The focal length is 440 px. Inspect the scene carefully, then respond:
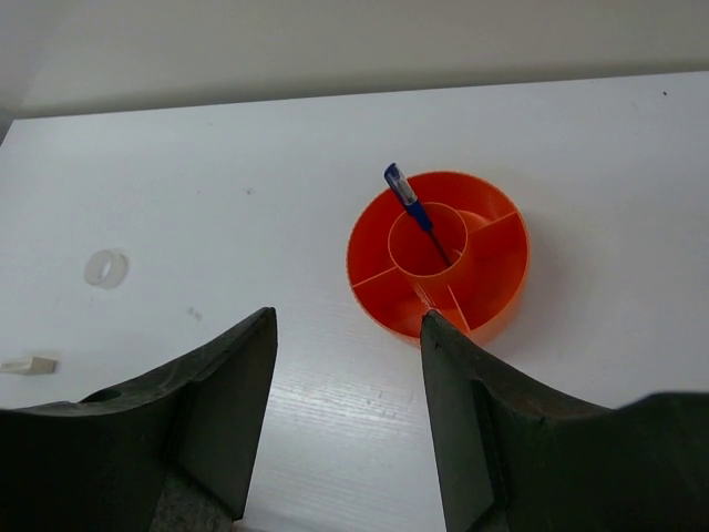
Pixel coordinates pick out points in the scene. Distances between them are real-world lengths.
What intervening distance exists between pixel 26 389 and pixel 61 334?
8.1cm

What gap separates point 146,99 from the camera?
67.7 cm

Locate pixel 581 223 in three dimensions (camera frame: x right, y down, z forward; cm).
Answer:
(20.9, -3.8, 41.8)

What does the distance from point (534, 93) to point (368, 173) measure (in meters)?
0.205

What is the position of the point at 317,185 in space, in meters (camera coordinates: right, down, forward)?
(-0.057, -0.094, 0.531)

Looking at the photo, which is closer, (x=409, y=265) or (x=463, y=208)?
(x=409, y=265)

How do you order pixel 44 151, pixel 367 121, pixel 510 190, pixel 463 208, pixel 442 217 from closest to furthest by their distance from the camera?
pixel 442 217, pixel 463 208, pixel 510 190, pixel 367 121, pixel 44 151

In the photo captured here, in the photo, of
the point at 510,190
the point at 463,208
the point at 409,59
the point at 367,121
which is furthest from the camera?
the point at 367,121

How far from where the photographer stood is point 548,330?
15.47 inches

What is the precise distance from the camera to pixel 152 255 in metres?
0.576

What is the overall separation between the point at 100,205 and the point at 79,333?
194mm

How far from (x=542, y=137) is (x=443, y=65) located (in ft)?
0.466

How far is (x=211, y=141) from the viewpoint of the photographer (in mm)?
616

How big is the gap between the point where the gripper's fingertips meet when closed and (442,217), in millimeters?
211

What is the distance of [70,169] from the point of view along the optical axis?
0.698 metres

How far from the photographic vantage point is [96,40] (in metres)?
0.566

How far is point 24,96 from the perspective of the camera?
738mm

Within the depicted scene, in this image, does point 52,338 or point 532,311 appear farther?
point 52,338

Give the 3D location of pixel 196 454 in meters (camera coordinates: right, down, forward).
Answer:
(-0.032, 0.036, 0.081)

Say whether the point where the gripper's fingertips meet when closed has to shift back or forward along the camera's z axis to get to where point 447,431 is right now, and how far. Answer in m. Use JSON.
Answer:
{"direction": "back", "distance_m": 0.047}

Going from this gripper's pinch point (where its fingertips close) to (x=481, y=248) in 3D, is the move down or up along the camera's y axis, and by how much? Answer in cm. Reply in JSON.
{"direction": "up", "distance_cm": 3.1}

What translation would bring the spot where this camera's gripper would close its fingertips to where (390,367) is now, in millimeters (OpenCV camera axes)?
(32, 83, 277)

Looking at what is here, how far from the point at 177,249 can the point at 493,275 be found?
401mm

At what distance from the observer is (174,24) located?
1.692 ft

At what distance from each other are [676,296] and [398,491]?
0.296 meters

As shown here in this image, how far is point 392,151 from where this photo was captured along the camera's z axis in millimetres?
514

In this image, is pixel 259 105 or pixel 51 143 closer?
pixel 259 105
